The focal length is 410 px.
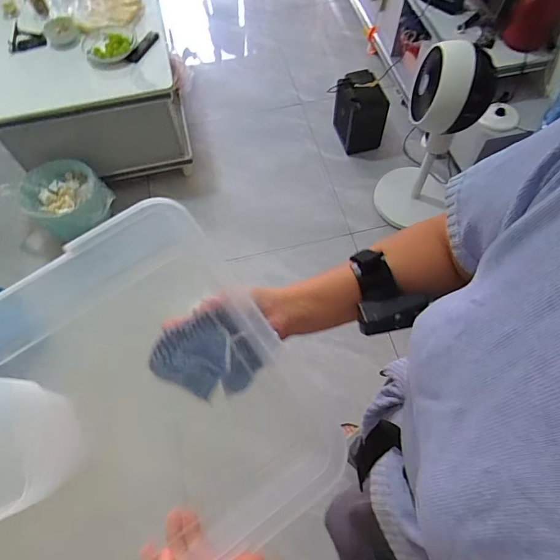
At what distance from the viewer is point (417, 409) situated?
0.34 m

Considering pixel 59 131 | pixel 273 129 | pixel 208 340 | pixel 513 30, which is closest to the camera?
pixel 208 340

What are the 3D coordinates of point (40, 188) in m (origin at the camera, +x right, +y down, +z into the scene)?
(-0.973, -0.373, 1.668)

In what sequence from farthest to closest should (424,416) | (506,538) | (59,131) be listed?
(59,131) → (424,416) → (506,538)

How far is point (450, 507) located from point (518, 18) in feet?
5.04

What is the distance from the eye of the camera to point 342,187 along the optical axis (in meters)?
1.80

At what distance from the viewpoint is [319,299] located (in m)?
0.45

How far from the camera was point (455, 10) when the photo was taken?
1490 millimetres

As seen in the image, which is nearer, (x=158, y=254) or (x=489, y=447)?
(x=489, y=447)

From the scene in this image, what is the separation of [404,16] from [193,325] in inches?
68.57

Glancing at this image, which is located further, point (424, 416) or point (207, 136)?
point (207, 136)

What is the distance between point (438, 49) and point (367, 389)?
42.21 inches

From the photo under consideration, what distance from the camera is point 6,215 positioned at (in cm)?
218.6

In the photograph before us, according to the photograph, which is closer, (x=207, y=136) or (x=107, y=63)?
(x=107, y=63)

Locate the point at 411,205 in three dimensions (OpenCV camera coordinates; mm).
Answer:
(534, -304, 1674)

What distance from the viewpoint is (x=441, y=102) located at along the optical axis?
3.848 feet

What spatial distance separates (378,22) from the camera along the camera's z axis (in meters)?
1.88

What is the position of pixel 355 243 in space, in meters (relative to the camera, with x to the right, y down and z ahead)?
(0.314, -0.151, 1.703)

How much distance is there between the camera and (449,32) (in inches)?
58.91

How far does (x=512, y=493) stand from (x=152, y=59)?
1.83 meters

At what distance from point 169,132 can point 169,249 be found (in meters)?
1.49

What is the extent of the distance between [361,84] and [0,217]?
1.92m

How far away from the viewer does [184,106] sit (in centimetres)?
204.1
